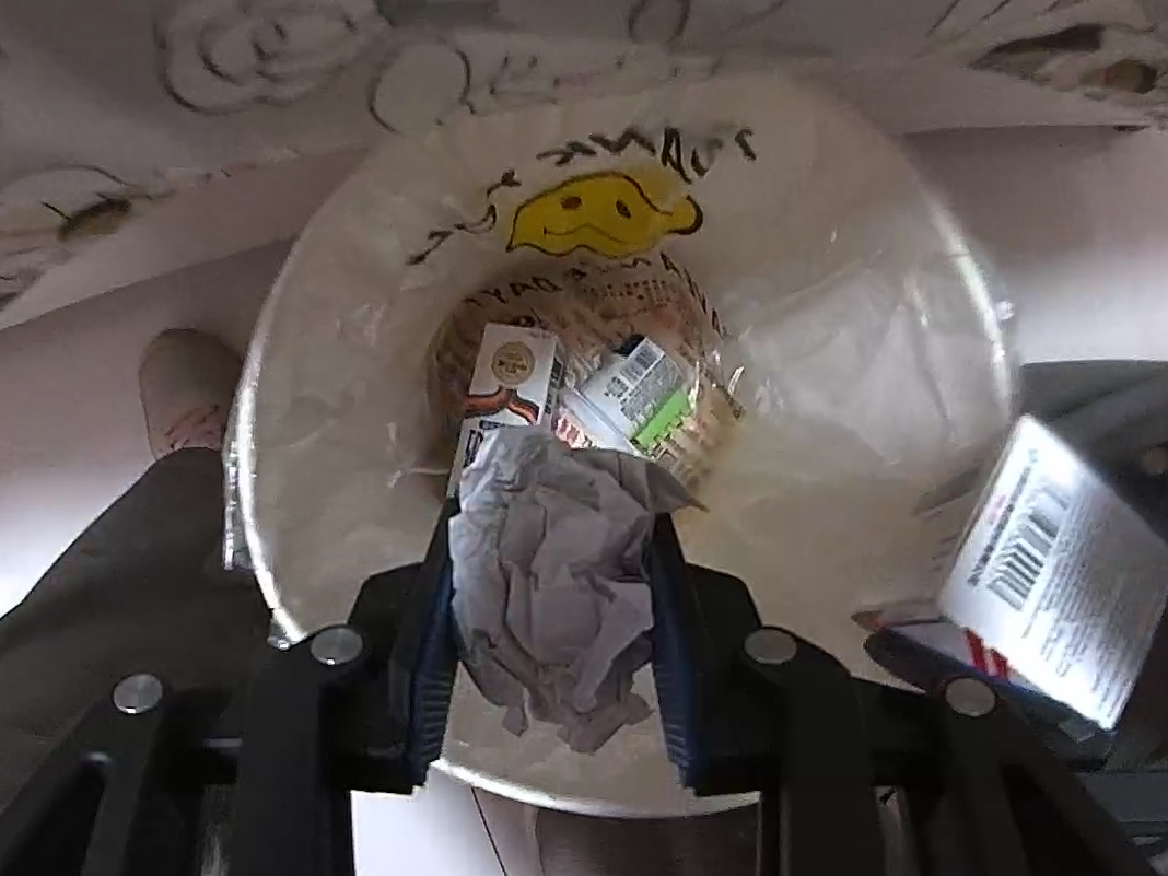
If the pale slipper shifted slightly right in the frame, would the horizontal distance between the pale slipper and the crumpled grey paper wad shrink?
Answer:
Yes
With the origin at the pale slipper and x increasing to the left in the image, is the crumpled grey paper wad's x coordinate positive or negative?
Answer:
Negative
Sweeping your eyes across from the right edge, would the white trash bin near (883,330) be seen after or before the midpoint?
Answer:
Before
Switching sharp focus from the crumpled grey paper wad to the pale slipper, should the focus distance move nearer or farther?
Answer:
Farther
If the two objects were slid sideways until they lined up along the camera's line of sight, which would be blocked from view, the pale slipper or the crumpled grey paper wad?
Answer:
The pale slipper
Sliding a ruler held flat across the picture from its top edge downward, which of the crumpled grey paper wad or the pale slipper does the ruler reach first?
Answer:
The pale slipper
